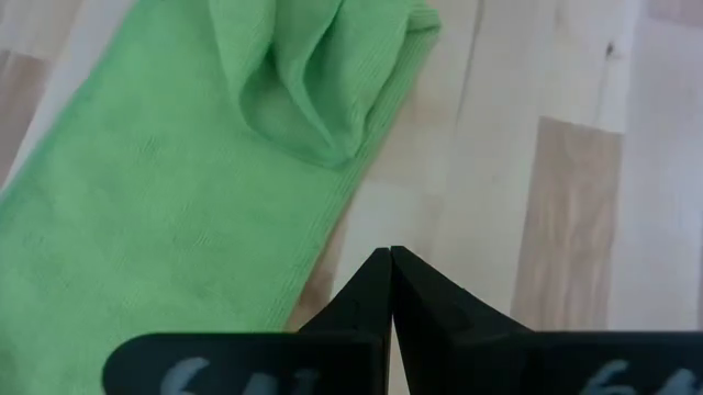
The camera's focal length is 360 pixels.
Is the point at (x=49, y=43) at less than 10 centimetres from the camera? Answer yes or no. no
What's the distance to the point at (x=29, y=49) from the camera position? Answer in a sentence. The distance between the lens and the point at (x=29, y=49) is 19.3 centimetres.
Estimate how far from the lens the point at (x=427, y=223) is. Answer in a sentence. Seen from the camera, the point at (x=427, y=223) lies at a depth of 17.9 centimetres.
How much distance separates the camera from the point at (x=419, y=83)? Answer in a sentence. The z-distance from the camera to the point at (x=419, y=83) is 19.2 centimetres.
